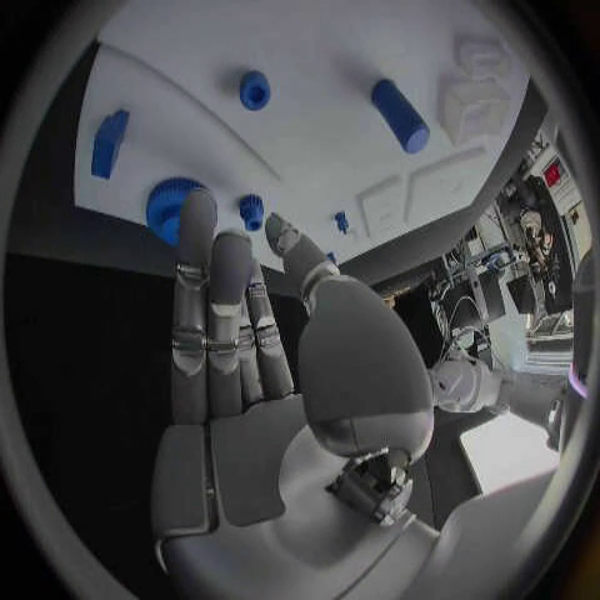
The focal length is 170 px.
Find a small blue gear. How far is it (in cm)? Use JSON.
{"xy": [250, 211], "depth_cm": 12.6}
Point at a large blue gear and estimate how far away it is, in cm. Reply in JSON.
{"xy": [164, 209], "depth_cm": 10.1}
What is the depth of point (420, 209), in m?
0.20
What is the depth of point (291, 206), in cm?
16.0
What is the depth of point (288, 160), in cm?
11.0
